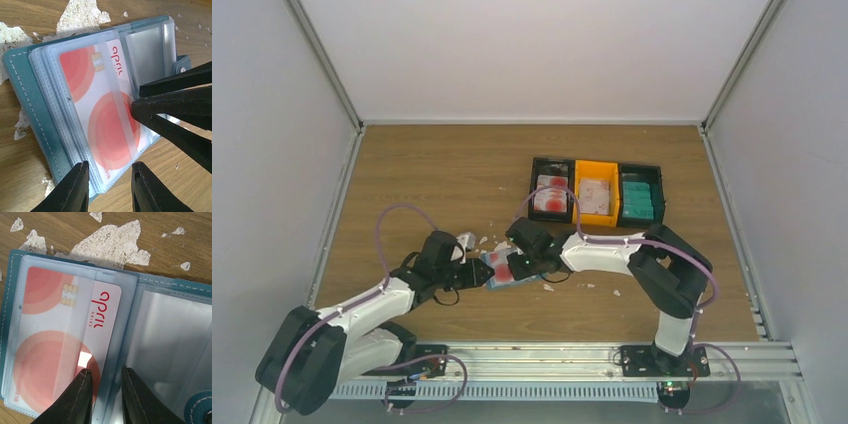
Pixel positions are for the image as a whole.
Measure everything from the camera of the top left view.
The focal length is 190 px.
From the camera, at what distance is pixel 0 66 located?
0.099 meters

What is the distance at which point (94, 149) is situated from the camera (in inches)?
4.67

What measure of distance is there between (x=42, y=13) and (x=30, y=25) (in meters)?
0.011

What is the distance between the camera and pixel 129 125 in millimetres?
140

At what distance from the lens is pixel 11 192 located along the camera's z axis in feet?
0.335

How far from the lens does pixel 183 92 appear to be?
0.115 meters

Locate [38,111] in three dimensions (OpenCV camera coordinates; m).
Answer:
(-0.036, 0.003, 0.103)

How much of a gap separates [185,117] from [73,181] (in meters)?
0.104

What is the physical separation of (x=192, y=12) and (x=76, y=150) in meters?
0.215

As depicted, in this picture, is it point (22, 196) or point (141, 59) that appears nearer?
point (22, 196)

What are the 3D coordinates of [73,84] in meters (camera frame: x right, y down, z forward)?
(-0.018, -0.012, 0.108)

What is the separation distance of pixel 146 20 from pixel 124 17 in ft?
0.058

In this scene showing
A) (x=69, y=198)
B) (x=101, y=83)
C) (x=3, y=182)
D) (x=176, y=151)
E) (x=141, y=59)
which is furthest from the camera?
(x=176, y=151)

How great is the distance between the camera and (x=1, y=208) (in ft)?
0.325

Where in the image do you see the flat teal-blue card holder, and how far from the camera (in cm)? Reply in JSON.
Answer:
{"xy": [21, 84], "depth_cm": 9.8}

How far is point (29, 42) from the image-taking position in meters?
0.108

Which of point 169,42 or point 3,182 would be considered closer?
point 3,182

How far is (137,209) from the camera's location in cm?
8.8
